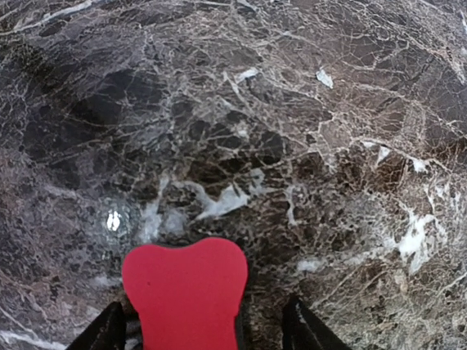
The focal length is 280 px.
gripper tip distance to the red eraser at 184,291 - 0.021 meters.
